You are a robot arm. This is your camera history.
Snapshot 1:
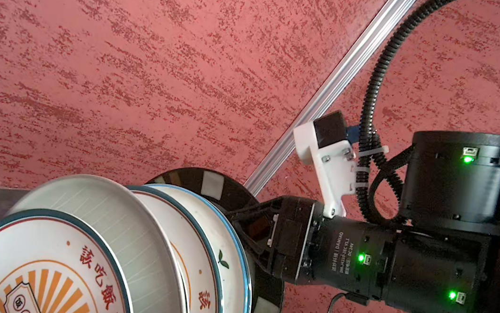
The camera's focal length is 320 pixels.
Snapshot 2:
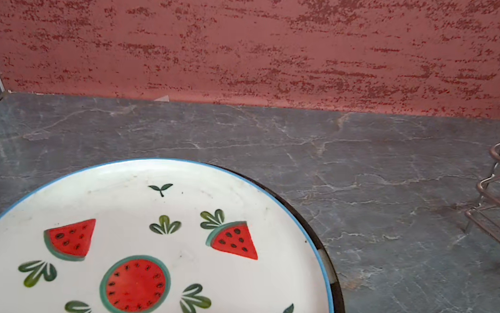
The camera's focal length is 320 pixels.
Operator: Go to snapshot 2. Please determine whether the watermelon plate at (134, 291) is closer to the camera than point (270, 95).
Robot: yes
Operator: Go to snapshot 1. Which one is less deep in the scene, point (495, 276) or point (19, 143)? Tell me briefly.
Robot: Closer: point (495, 276)
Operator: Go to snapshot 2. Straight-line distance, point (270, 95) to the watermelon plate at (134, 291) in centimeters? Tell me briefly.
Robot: Somewhere around 34.3 centimeters.
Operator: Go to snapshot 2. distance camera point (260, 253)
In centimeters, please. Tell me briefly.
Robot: I'd say 21.0 centimeters.
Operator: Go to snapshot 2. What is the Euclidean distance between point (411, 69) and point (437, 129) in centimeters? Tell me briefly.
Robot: It comes to 8.2 centimeters.
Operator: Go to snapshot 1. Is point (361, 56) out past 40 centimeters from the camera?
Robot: yes
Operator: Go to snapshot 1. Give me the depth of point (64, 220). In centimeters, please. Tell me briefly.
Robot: Its depth is about 21.3 centimeters.
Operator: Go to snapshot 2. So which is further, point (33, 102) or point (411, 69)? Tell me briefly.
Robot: Point (411, 69) is further.
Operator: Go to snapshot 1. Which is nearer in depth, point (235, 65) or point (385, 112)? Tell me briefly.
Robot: Point (235, 65) sits closer.
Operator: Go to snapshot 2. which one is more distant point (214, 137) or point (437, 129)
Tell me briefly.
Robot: Point (437, 129), by depth.
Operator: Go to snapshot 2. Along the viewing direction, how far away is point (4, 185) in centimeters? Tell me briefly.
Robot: Point (4, 185) sits about 26.3 centimeters away.
